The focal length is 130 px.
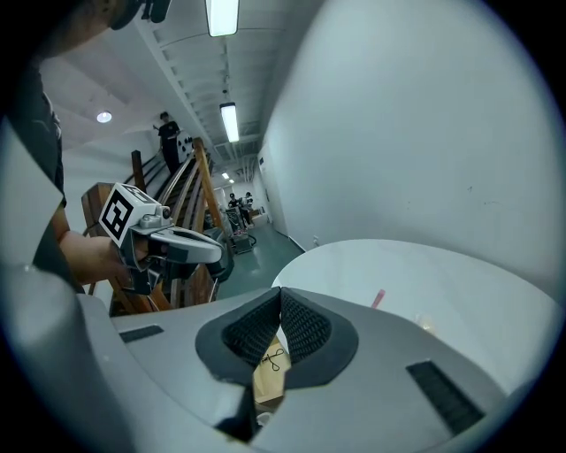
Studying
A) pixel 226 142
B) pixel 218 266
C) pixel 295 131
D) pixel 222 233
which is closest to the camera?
pixel 295 131

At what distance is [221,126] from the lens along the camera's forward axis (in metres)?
2.129

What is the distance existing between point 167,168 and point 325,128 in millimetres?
4409

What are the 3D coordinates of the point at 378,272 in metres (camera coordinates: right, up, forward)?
(0.296, -0.150, 0.349)

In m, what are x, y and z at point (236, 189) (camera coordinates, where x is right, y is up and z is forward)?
(-1.534, 1.161, 4.176)

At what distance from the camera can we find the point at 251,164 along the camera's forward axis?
13.254 ft

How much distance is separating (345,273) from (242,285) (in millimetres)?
1623

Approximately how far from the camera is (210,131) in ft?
7.093

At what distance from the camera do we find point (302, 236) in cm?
196.0

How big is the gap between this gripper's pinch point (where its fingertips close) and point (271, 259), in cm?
218.5

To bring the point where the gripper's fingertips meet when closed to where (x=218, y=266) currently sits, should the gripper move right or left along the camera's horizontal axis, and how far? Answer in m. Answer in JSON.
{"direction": "left", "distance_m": 0.917}

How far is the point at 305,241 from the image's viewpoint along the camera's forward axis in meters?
1.904

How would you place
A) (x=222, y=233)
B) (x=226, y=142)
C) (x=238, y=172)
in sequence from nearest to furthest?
(x=222, y=233), (x=226, y=142), (x=238, y=172)

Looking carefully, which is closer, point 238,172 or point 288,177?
point 288,177

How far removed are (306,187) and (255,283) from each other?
4.519 ft

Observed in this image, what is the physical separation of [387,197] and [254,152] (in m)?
3.955

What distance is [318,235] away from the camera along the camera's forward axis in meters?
1.433

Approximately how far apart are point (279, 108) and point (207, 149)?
7.048 ft

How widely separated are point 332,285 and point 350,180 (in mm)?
658

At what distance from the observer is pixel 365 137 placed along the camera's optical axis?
536 mm

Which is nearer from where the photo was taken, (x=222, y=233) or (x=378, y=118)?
(x=378, y=118)

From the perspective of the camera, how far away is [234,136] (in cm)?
220.8

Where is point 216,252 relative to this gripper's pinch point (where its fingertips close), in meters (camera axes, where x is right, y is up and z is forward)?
(-0.092, 0.012, 0.076)

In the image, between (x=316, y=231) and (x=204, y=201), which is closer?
(x=316, y=231)

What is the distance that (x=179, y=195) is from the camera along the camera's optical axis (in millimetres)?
1246

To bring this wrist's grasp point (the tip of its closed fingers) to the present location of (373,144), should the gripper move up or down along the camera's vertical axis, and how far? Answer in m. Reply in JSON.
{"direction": "up", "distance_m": 0.442}

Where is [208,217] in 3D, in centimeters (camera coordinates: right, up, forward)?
(-152.7, 15.7, 250.2)
